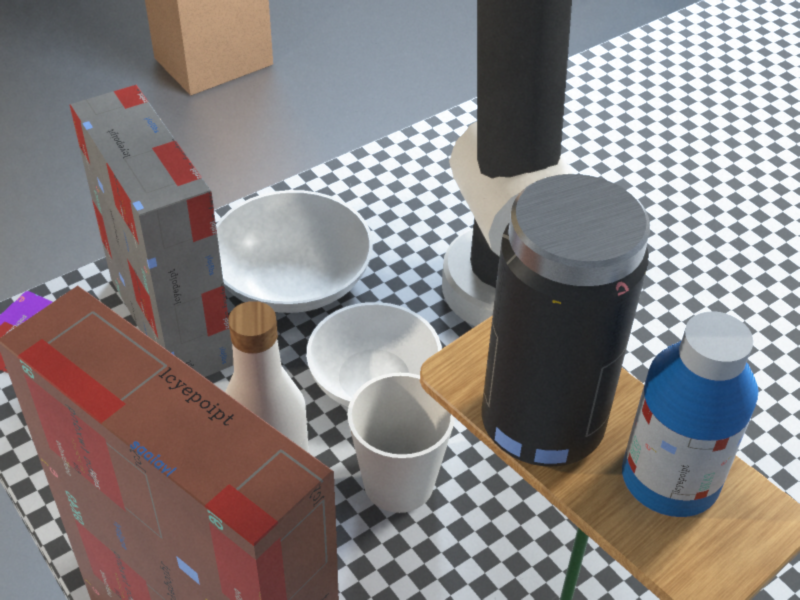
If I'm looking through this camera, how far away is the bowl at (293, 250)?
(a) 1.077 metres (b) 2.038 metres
a
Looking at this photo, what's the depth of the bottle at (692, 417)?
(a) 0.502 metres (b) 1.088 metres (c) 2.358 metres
a
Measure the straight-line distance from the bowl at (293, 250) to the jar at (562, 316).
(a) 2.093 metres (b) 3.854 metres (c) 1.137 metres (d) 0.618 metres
d
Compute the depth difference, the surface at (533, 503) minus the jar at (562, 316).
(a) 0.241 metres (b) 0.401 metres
b
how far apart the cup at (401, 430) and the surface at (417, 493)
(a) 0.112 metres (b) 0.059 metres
b
